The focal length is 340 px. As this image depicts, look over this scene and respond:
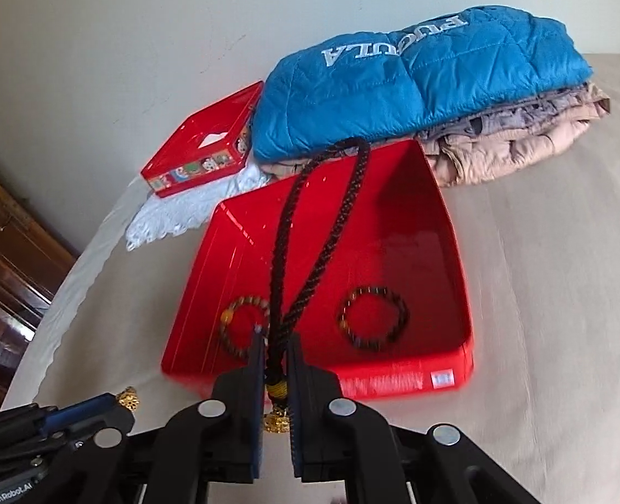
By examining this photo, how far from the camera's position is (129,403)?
17.4cm

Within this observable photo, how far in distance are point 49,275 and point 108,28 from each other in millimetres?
1459

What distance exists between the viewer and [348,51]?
0.426m

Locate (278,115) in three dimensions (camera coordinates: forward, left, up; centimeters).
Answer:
(43.4, 4.0, 18.7)

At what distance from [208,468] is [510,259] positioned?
28.6 centimetres

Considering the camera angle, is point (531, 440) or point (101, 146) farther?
point (101, 146)

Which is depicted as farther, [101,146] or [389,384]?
[101,146]

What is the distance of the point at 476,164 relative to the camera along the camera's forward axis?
0.319 meters

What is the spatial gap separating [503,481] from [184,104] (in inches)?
33.74

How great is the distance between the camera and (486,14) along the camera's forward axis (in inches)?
12.84

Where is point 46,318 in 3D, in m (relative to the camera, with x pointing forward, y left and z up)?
(0.597, 0.608, -0.155)

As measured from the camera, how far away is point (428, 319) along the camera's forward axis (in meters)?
0.265

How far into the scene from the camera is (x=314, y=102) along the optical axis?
40.6 centimetres

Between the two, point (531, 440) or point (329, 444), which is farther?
point (531, 440)

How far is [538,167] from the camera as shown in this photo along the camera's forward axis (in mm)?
305

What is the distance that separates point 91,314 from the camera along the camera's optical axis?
19.86 inches

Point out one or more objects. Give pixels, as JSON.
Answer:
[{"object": "black cord necklace", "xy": [319, 233]}, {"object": "red box", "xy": [447, 234]}, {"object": "gold pendant", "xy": [277, 423]}]

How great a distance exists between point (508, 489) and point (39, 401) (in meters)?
0.660
